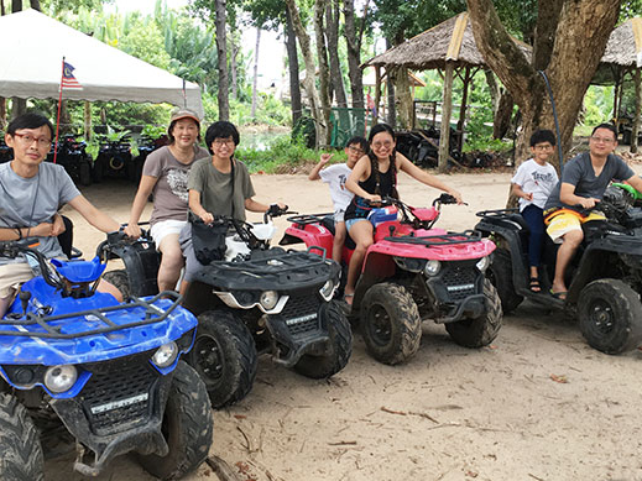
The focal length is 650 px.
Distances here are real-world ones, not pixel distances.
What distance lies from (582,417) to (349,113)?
57.8ft

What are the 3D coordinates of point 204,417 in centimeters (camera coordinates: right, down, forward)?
(-57, 86, 315)

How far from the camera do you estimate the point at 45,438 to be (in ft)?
10.9

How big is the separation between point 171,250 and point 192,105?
31.4ft

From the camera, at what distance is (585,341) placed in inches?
225

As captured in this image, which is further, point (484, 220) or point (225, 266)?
point (484, 220)

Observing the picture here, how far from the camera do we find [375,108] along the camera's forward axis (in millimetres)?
22955

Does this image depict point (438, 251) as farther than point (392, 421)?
Yes

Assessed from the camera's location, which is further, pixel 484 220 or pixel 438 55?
pixel 438 55

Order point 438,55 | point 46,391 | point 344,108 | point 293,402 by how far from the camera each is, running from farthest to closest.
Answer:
point 344,108 → point 438,55 → point 293,402 → point 46,391

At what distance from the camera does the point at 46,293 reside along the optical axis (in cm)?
322

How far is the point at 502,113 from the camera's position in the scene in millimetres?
25120

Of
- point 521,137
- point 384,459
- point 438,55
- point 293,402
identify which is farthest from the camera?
point 438,55

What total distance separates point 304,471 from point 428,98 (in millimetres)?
46384

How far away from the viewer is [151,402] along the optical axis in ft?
9.71

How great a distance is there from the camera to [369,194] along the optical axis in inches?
213

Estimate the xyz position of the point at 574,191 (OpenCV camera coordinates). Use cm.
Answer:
(229, -45, 589)

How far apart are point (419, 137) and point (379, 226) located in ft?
47.9

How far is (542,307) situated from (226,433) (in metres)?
4.15

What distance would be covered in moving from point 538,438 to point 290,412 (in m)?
1.57

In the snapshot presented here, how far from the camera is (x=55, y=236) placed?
3.83m

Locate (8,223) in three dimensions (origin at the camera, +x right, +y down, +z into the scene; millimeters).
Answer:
(-1762, -97, 3631)

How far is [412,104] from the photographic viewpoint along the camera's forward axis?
24.0 meters
